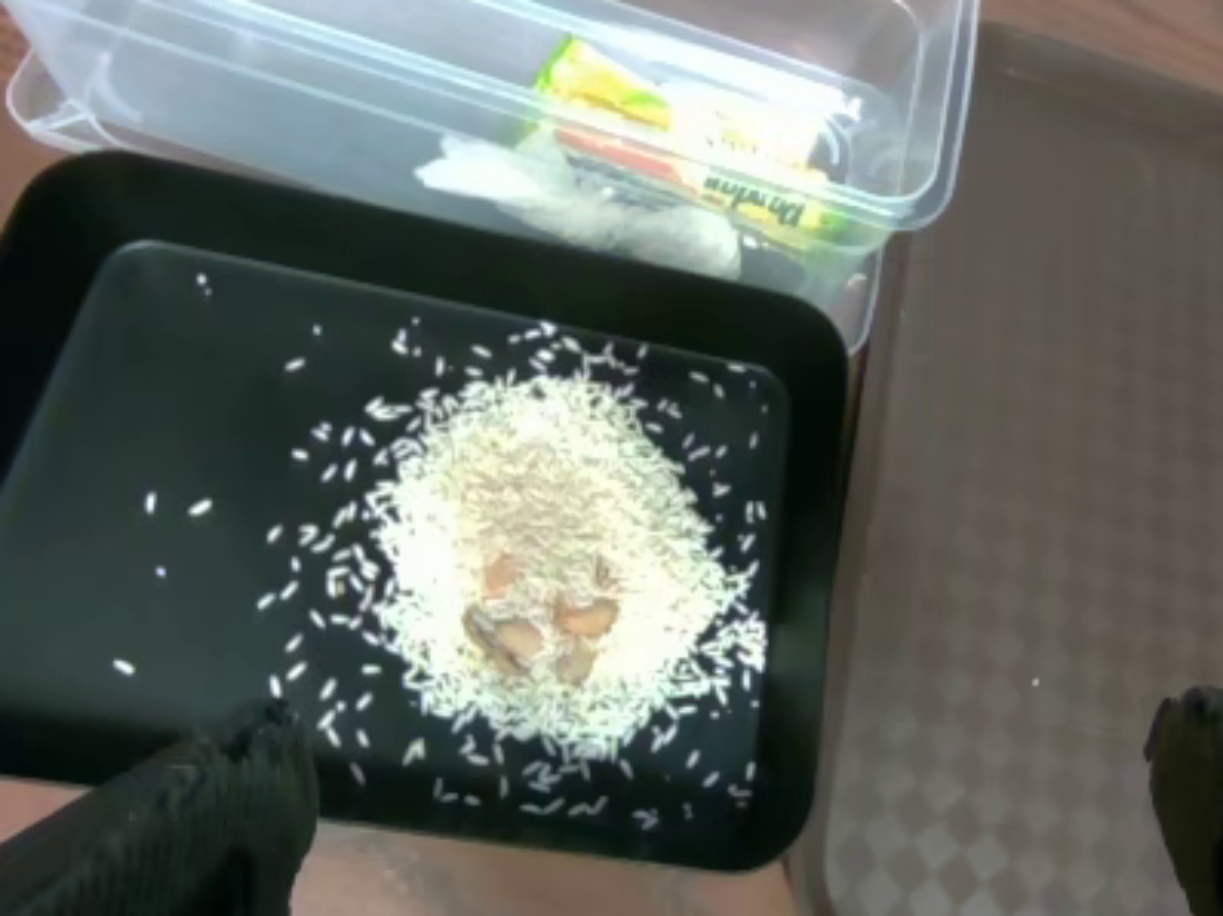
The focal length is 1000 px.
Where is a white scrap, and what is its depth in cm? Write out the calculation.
Pixel: (554, 185)
Endpoints: (443, 142), (743, 262)
Size in the image = √((743 − 443)² + (262 − 142)²) = 323 px
Actual size ≈ 11.3 cm
Depth = focal length × actual size / size in the image = 1000 × 11.3 / 323 = 35.0 cm
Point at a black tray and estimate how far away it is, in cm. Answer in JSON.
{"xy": [44, 453], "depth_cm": 31.4}
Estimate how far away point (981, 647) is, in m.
0.36
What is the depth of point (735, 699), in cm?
33.2
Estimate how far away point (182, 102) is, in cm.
33.2
